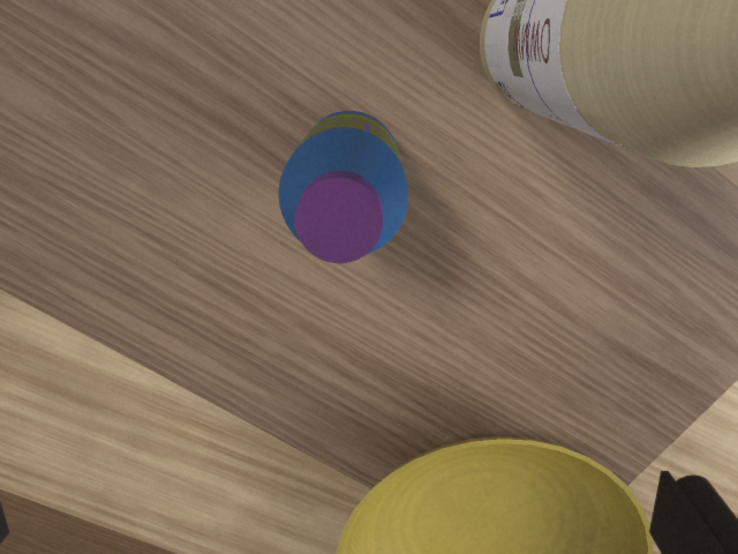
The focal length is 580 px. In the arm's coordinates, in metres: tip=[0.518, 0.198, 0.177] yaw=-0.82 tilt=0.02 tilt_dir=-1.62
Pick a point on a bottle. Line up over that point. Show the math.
Bottle: pixel (344, 187)
Spot straight below the gripper: (350, 249)
Error right in the picture ≈ -0.001 m
Error up in the picture ≈ 0.028 m
Picture right, in the arm's axes = (cos(yaw), sin(yaw)) = (cos(-0.82), sin(-0.82)) = (0.682, -0.731)
Picture up, in the arm's axes = (-sin(yaw), cos(yaw)) = (0.731, 0.682)
Move = error right × picture right + error up × picture up = -0.001 × (0.682, -0.731) + 0.028 × (0.731, 0.682) = (0.020, 0.020) m
New position = tip + move = (0.518, 0.198) + (0.020, 0.020) = (0.538, 0.218) m
Distance to move = √(0.020² + 0.020²) = 0.028 m
Lined up to begin with (within 0.02 m)? 0.028 ≥ 0.02, so no
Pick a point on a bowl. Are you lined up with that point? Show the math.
Bowl: pixel (498, 504)
Spot straight below the gripper: (350, 249)
Error right in the picture ≈ 0.088 m
Error up in the picture ≈ -0.206 m
Picture right, in the arm's axes = (cos(yaw), sin(yaw)) = (cos(-0.82), sin(-0.82)) = (0.682, -0.731)
Picture up, in the arm's axes = (-sin(yaw), cos(yaw)) = (0.731, 0.682)
Move = error right × picture right + error up × picture up = 0.088 × (0.682, -0.731) + (-0.206) × (0.731, 0.682) = (-0.091, -0.205) m
New position = tip + move = (0.518, 0.198) + (-0.091, -0.205) = (0.427, -0.007) m
Distance to move = √((-0.091)² + (-0.205)²) = 0.224 m
Lined up (within 0.02 m)? 0.224 ≥ 0.02, so no
